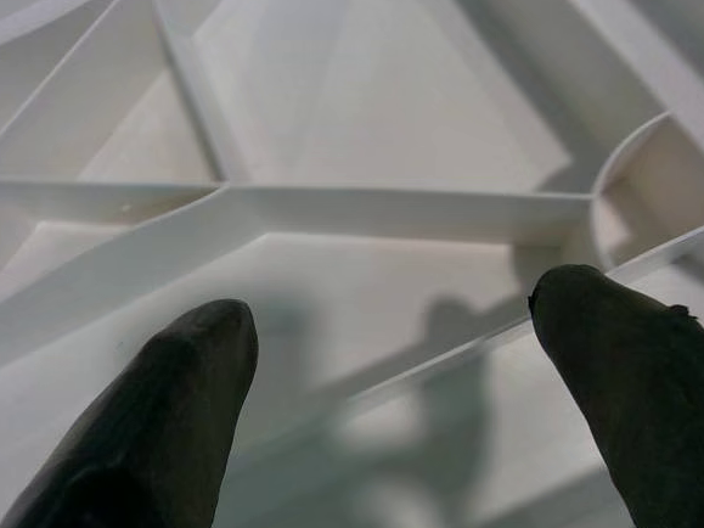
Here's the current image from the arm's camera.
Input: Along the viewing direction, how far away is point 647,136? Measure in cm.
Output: 15
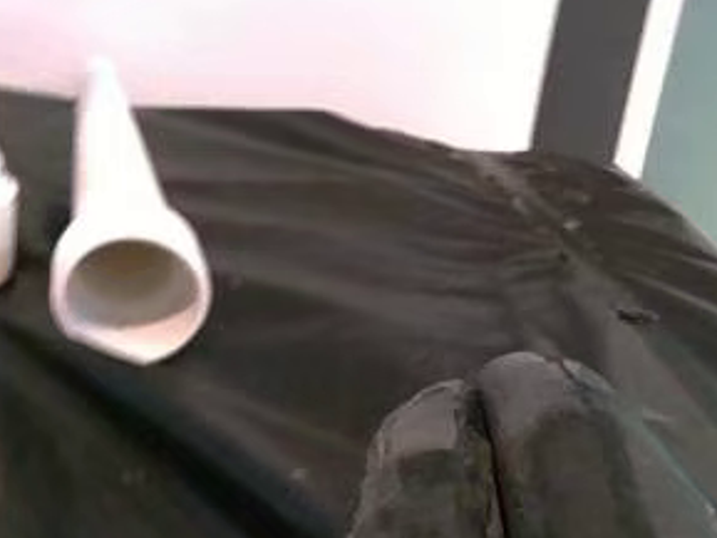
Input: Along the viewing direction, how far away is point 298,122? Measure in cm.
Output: 65
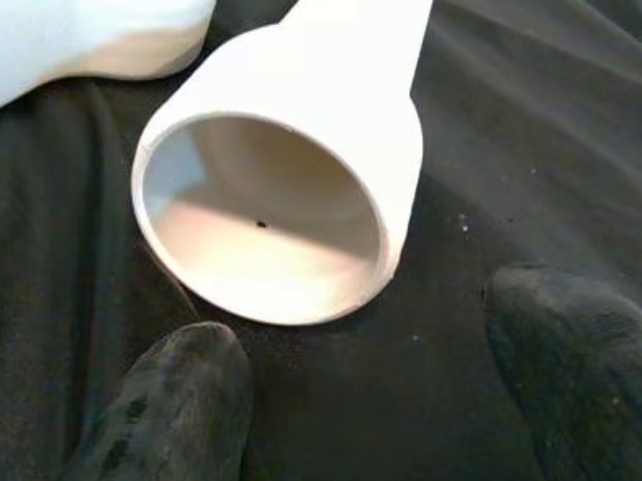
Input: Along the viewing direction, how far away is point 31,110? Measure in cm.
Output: 17
